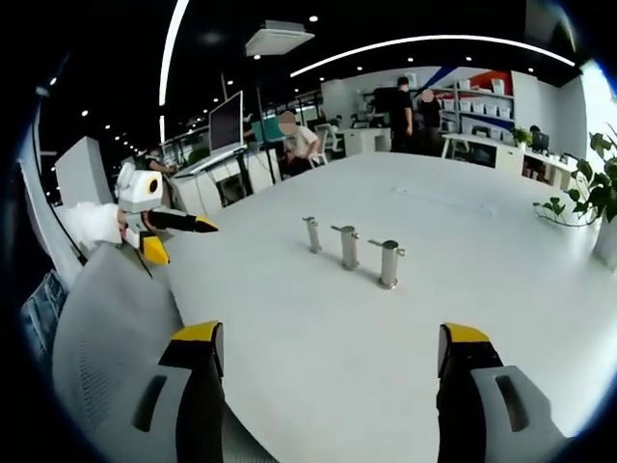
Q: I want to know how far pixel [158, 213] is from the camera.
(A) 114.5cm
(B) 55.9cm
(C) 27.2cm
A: C
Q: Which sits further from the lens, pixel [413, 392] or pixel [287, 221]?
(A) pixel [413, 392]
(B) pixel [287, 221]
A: B
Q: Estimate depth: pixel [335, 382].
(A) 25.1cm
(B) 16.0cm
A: B
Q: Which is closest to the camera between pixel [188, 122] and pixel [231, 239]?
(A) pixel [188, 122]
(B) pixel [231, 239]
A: B
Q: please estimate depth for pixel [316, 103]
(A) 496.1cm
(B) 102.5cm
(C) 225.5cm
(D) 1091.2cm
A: A
